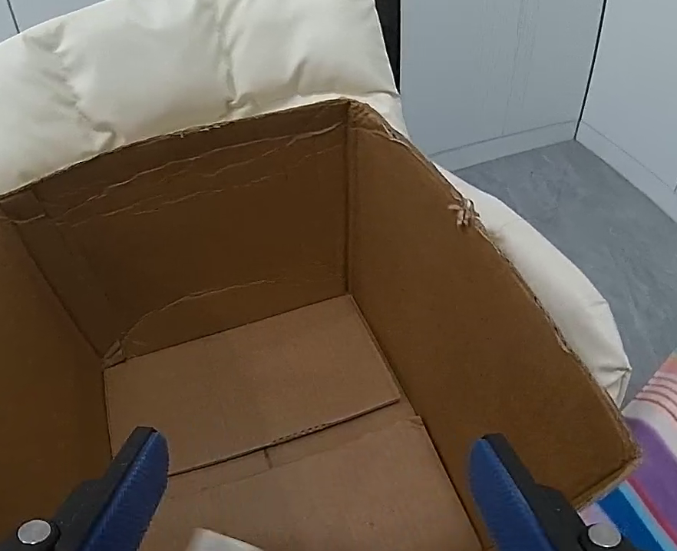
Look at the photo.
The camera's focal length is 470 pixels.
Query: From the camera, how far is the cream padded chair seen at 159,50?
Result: About 0.422 m.
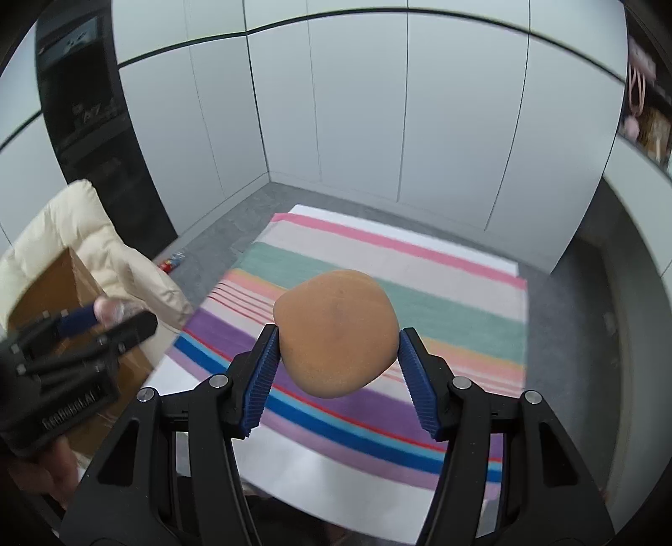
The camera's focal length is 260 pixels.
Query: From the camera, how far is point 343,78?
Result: About 0.950 m.
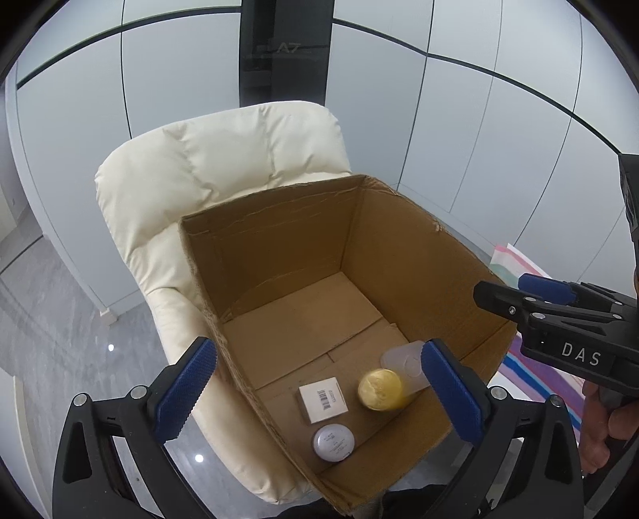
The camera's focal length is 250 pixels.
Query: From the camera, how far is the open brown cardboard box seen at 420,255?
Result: About 0.320 m.
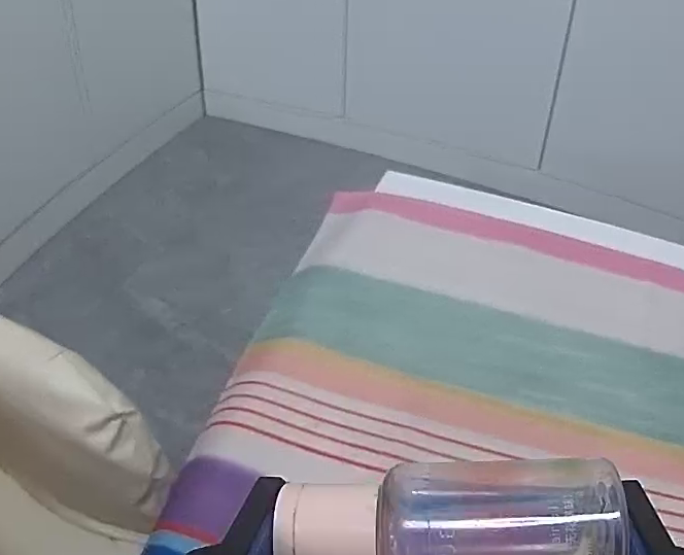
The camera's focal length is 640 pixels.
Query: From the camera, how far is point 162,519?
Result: About 0.363 m.
